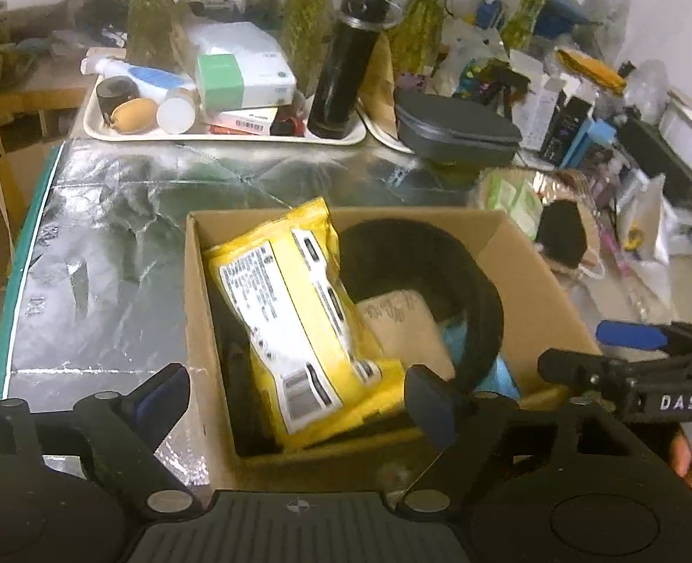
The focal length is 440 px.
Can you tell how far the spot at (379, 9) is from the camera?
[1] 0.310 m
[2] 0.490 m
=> [2] 0.490 m
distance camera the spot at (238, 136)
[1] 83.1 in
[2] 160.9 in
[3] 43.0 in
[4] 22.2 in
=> [4] 22.2 in
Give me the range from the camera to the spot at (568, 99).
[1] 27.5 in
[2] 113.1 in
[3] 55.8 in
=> [1] 27.5 in
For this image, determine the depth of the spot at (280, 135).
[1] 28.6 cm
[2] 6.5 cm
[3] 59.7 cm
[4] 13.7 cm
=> [3] 59.7 cm
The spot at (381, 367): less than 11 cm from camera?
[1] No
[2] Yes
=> [1] No
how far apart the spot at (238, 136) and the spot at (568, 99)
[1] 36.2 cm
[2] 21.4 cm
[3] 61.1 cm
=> [3] 61.1 cm
